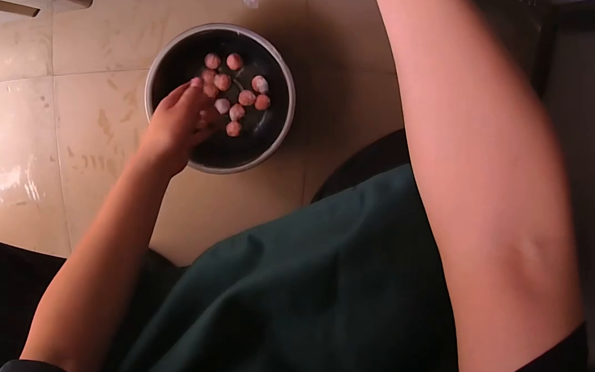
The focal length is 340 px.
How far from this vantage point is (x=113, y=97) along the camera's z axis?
0.551m

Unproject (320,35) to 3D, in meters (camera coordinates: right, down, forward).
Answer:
(0.049, -0.246, 0.537)

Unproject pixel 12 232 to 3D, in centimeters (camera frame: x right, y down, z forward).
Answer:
(-67.7, 13.5, 61.4)

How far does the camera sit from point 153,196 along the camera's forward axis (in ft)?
1.139

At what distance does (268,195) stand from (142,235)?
30.7 centimetres

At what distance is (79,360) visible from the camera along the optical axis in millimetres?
252

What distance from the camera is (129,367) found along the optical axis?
0.960 ft

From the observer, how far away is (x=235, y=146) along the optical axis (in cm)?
58.4

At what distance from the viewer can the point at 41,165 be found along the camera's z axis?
579mm

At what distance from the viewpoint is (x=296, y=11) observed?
523 mm

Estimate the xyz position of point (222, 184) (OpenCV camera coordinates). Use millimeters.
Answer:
(-135, -2, 610)

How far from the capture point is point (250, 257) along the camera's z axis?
1.102ft

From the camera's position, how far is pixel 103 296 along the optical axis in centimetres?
28.7
